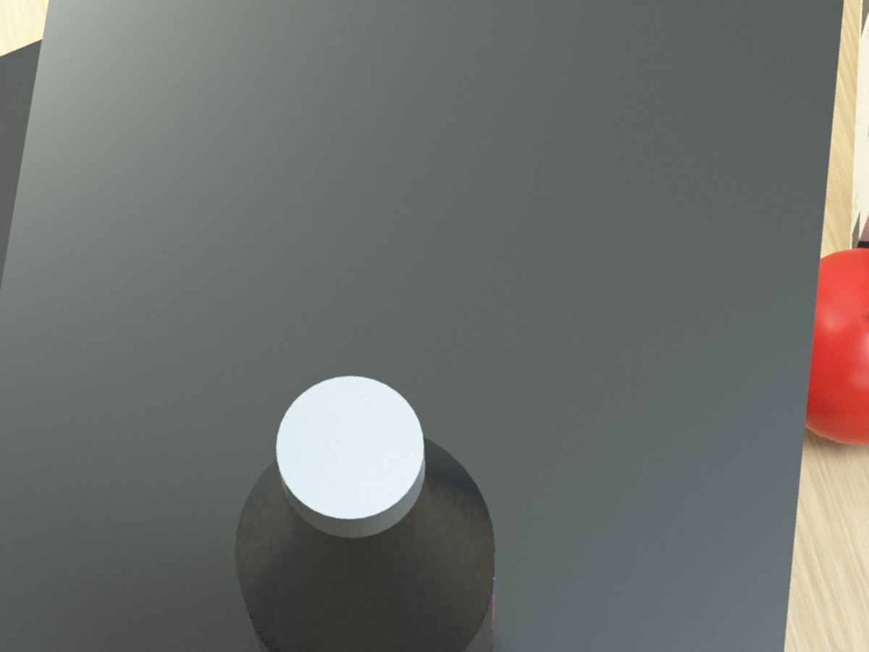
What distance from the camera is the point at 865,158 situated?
1355 millimetres

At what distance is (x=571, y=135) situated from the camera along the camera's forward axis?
3.089 feet

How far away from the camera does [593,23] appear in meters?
0.951

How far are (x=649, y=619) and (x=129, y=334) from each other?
165mm

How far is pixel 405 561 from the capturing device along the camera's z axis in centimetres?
72.4

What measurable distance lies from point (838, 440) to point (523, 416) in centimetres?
44.4

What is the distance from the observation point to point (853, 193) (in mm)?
1399

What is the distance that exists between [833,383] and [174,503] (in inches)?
18.26

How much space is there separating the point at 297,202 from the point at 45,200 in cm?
7.1

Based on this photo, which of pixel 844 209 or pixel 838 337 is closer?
pixel 838 337

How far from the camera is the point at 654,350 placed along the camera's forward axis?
0.923 meters

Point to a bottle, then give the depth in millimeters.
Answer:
(364,533), 687 millimeters

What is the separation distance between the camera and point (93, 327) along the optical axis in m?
0.927

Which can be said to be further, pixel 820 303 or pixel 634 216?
pixel 820 303

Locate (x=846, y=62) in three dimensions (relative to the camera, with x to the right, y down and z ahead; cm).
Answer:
(17.6, -11.3, 142.2)

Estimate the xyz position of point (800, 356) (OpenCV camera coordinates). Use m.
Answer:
(0.101, 0.009, 0.922)

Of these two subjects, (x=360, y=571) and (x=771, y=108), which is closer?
(x=360, y=571)

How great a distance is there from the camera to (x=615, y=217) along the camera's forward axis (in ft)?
3.066
